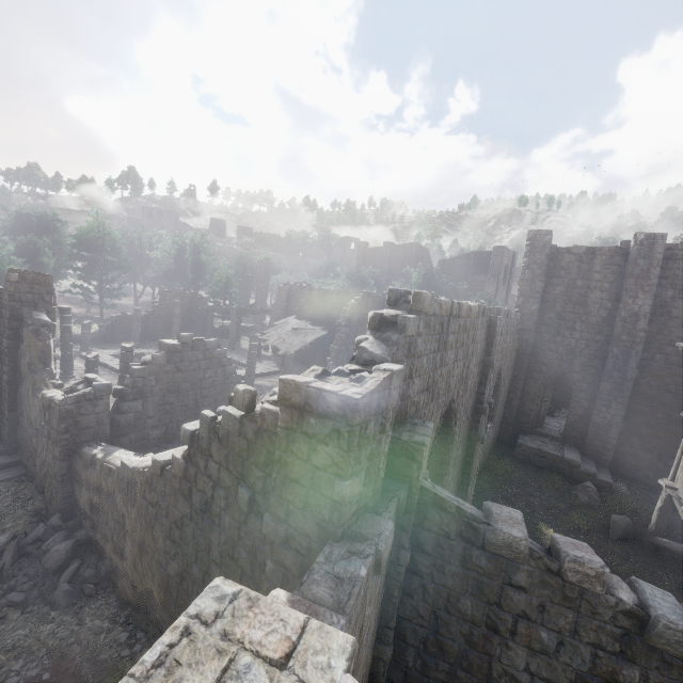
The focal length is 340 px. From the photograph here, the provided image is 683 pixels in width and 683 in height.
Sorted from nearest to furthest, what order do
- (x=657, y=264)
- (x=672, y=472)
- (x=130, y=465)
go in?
(x=130, y=465), (x=672, y=472), (x=657, y=264)

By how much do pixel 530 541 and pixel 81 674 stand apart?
9747 millimetres

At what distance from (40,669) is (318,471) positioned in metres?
8.51

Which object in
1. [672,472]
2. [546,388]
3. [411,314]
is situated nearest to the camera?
[411,314]

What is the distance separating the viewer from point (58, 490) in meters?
10.4

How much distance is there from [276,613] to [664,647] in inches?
249

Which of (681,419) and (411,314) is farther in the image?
(681,419)

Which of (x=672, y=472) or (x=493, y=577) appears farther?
(x=672, y=472)

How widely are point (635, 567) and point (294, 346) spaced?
19725mm

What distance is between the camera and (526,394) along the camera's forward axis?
21172 millimetres

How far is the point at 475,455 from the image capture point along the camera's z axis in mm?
13062

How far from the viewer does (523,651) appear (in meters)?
5.88

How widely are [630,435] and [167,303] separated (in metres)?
36.2

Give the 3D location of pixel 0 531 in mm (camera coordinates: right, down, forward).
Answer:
(-10476, 5853, 10492)

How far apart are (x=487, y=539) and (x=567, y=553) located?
1215mm

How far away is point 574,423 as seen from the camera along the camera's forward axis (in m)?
19.9

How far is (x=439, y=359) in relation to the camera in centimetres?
808

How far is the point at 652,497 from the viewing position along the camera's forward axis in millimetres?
16828

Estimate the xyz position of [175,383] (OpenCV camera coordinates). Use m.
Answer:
(-6.43, 1.63, 13.23)

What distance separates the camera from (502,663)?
6020 millimetres

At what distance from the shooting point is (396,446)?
616 centimetres

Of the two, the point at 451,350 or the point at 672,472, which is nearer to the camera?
the point at 451,350

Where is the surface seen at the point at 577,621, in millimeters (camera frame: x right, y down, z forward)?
(3853, 4566, 5566)
